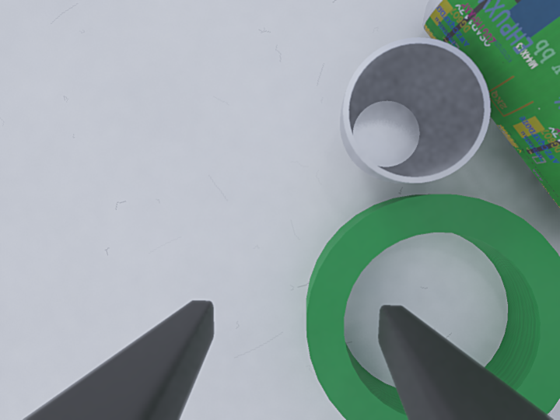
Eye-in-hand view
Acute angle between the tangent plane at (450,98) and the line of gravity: 7°
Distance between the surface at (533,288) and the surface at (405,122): 8 cm
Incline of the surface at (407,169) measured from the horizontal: 75°
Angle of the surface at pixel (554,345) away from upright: 90°
